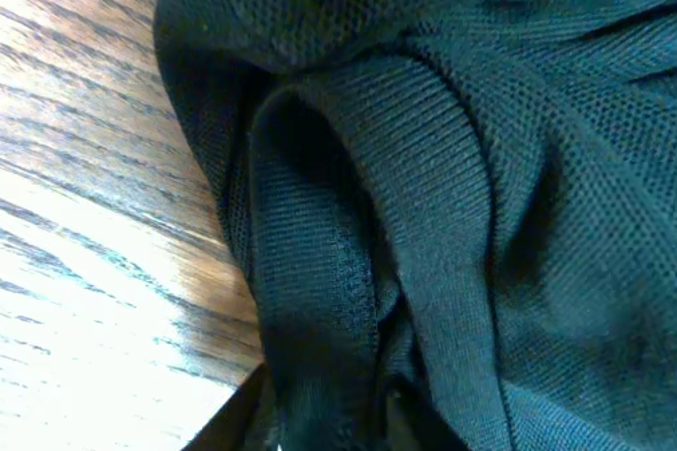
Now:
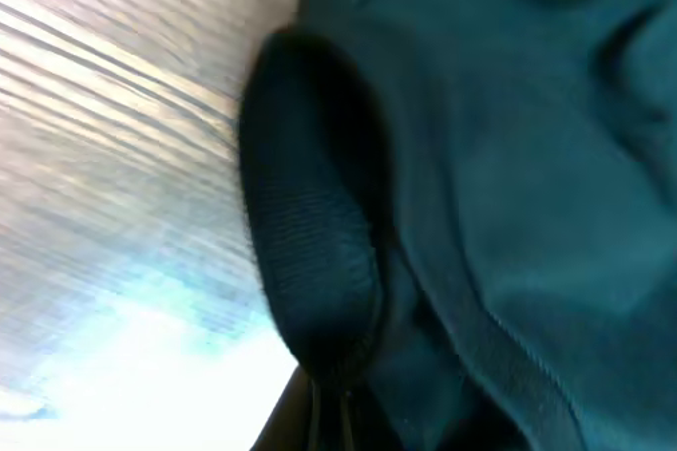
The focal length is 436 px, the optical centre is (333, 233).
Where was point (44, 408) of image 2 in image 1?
out of view
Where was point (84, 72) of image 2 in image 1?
out of view
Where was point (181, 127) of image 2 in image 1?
out of view
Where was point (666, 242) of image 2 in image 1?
out of view
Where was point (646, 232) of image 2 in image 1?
out of view
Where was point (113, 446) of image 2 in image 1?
out of view
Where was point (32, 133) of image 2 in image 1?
out of view
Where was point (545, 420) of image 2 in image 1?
out of view
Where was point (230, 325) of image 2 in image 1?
out of view
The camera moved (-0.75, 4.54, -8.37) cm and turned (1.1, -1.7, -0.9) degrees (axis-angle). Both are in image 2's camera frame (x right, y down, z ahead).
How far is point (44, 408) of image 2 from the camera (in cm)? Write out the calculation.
Match in image 1: out of view, so can't triangulate
Depth ≈ 19.9 cm
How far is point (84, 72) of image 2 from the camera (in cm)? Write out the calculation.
Match in image 1: out of view, so can't triangulate
Depth ≈ 16.3 cm
